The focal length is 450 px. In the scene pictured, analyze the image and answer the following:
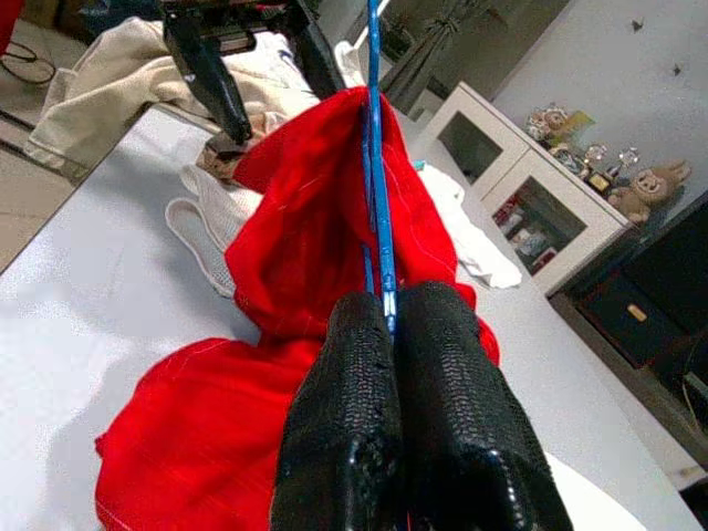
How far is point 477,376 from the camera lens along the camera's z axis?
0.207ft

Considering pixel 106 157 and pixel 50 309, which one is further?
pixel 106 157

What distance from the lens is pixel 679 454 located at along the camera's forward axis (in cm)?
107.9

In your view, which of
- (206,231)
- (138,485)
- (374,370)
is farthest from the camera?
(206,231)

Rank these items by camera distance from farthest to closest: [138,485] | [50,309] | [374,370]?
[50,309] > [138,485] > [374,370]

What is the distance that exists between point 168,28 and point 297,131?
9.6 cm

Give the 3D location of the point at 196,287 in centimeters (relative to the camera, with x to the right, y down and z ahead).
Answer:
(-10.5, 1.9, 30.1)

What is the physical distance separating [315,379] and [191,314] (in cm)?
23.7

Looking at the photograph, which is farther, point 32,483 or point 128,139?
point 128,139

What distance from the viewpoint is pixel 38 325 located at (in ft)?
0.72

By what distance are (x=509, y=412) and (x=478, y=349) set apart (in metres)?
0.01

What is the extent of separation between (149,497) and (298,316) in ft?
0.33

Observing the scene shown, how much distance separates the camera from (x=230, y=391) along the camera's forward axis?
8.34 inches

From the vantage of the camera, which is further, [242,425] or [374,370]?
[242,425]

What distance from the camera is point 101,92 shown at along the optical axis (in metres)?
0.43

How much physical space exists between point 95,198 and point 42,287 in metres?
0.09

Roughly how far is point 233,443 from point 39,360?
101mm

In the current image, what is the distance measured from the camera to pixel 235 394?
0.696 ft

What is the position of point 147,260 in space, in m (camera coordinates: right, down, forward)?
(-0.135, 0.001, 0.293)

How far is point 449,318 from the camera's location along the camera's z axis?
0.08 metres

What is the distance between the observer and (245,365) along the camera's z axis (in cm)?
22.0

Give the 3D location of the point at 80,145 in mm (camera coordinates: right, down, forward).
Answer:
(-281, -117, 460)

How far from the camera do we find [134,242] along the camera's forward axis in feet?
0.98
